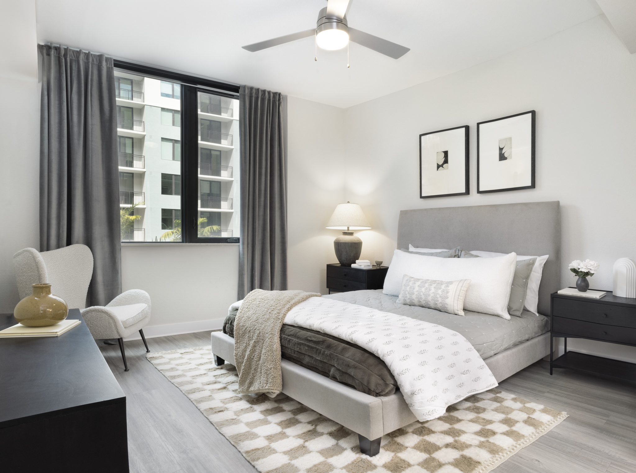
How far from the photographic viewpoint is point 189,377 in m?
2.78

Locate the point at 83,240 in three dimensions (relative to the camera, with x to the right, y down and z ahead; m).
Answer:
(-2.00, 0.04, 3.38)

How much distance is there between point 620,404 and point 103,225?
3979 millimetres

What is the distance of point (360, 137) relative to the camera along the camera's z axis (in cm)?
493

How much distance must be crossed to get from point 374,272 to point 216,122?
235 centimetres

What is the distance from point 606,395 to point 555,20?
265 cm

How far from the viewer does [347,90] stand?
4461 millimetres

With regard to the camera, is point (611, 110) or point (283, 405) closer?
point (283, 405)

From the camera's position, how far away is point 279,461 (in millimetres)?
1736

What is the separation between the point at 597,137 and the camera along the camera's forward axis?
2963 millimetres

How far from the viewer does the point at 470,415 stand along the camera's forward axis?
219 cm

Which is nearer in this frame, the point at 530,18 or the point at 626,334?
the point at 626,334

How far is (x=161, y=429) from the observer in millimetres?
2049

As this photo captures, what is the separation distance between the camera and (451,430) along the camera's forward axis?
201 centimetres

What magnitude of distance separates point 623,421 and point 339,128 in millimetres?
4072

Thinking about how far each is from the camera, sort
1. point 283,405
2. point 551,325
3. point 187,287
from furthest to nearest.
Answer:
point 187,287, point 551,325, point 283,405

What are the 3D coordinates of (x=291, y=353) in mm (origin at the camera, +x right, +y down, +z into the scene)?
(-151, 665, 2250)

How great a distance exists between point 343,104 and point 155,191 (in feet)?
8.28

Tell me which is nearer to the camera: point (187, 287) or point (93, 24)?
point (93, 24)

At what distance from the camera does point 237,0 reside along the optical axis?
269 cm

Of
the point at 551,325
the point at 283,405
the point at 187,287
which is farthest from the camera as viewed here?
the point at 187,287

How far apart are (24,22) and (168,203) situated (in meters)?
3.67

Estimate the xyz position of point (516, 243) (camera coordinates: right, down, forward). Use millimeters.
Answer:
(1638, 58, 3264)
